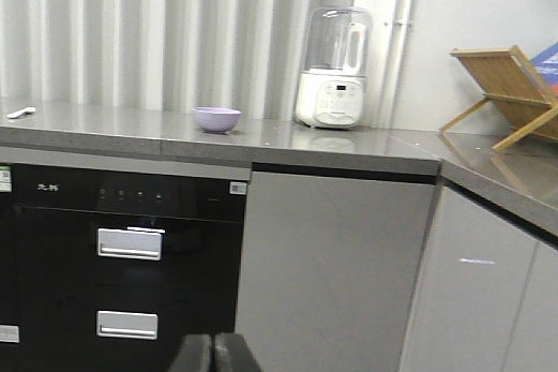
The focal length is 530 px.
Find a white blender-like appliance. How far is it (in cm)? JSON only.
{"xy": [335, 70], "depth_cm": 170.3}
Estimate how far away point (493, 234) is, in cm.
105.7
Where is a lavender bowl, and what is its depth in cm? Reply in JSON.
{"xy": [215, 119], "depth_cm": 139.4}
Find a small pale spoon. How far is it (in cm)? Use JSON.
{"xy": [20, 113], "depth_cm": 145.3}
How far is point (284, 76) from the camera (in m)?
1.884
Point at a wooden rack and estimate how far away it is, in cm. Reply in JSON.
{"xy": [504, 97], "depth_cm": 162.6}
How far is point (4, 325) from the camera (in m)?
1.471
